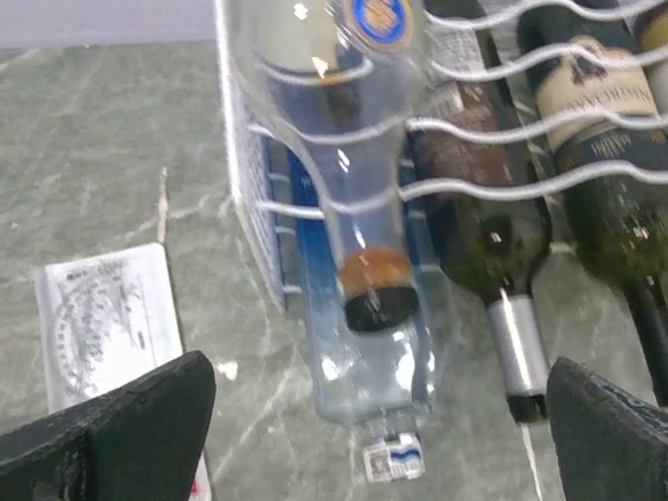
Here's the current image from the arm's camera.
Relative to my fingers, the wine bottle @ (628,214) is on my right.
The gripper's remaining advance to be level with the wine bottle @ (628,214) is 17.5 centimetres.
